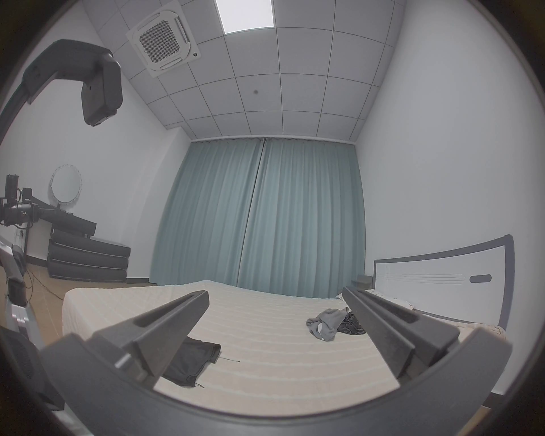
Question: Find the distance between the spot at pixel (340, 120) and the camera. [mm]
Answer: 1948 mm

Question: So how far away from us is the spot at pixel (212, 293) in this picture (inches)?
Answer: 43.3 in

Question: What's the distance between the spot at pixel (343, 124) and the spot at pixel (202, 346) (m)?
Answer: 2.911 m

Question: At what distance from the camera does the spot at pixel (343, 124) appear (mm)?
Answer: 2004 mm

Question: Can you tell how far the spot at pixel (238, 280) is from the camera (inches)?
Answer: 72.2 in

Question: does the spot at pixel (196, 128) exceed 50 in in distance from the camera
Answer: yes

